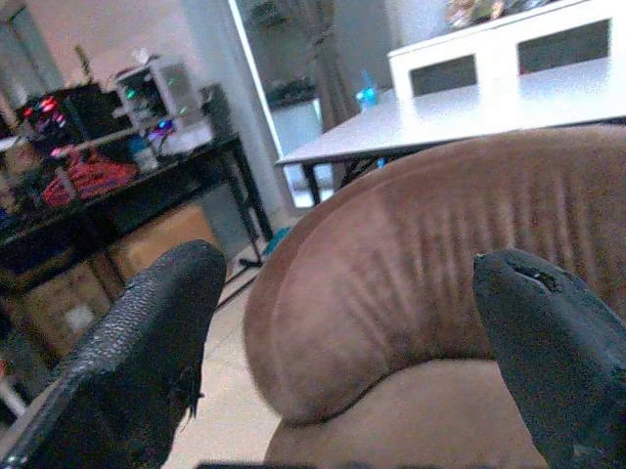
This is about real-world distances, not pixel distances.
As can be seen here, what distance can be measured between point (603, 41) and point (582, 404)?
1384 millimetres

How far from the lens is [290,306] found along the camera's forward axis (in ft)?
2.148

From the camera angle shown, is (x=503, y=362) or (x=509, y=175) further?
(x=509, y=175)

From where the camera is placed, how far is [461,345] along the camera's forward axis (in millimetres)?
714

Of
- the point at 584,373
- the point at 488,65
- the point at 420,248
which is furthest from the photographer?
the point at 488,65

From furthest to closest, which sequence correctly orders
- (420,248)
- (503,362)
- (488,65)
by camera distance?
(488,65), (420,248), (503,362)

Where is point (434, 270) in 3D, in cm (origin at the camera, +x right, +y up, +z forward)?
(20.4, -6.0, 69.3)

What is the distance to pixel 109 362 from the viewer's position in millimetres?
59

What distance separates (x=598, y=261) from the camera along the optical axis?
0.575 meters

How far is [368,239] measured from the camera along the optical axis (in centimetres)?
70.9

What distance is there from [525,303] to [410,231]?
2.097 ft

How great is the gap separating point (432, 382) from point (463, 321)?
0.119 metres

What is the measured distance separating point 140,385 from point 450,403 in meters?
0.669

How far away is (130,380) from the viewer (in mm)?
61

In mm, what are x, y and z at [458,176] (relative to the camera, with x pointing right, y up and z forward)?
(245, 104, 690)

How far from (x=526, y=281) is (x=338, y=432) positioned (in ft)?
2.137

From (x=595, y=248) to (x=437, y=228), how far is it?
229 mm

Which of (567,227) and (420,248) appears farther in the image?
(420,248)

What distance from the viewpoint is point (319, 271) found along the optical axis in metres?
0.682

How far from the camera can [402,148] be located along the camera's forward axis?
86.5 centimetres

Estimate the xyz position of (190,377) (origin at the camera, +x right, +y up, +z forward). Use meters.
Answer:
(-0.025, -0.028, 0.078)

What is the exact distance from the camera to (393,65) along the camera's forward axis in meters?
1.427

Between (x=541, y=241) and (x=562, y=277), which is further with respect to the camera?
(x=541, y=241)
